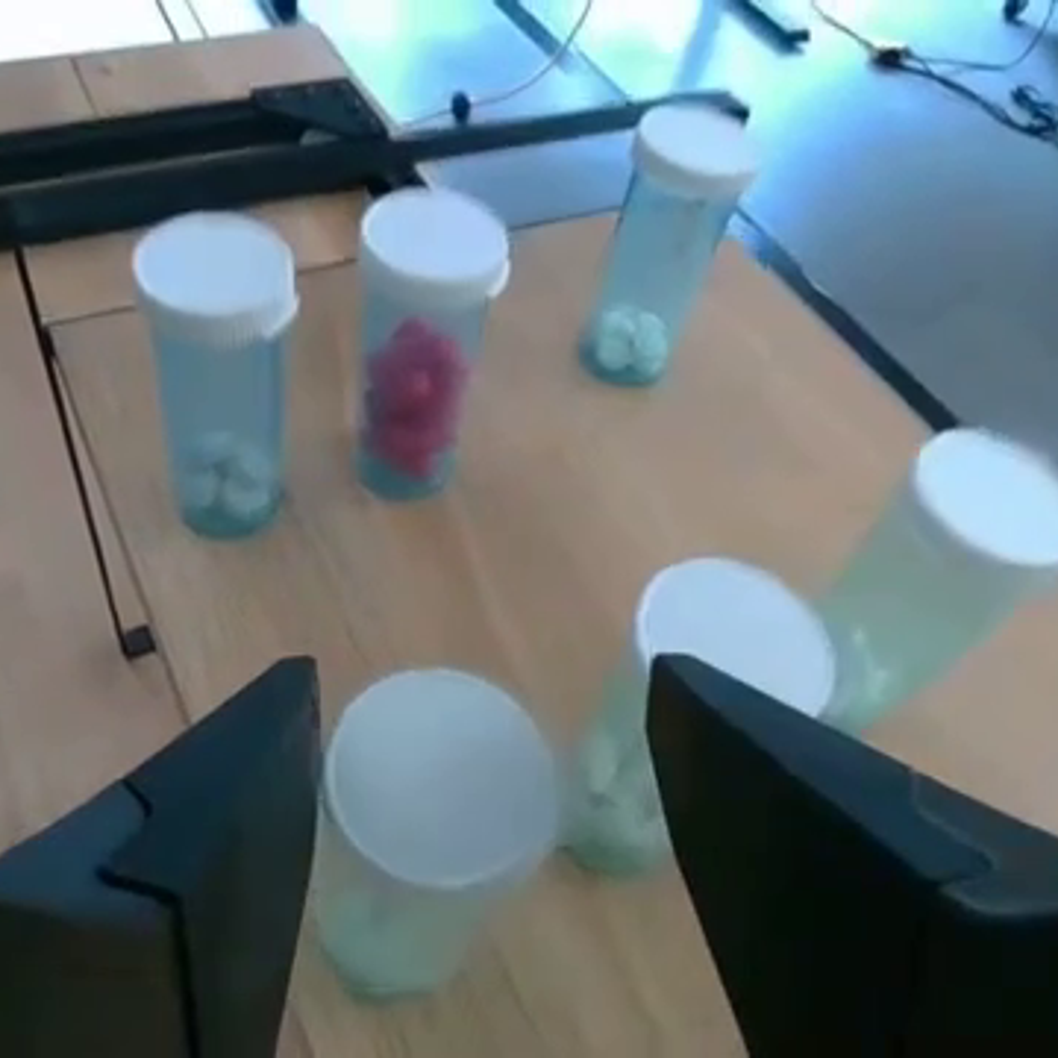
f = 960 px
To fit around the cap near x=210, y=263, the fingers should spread 25 millimetres.
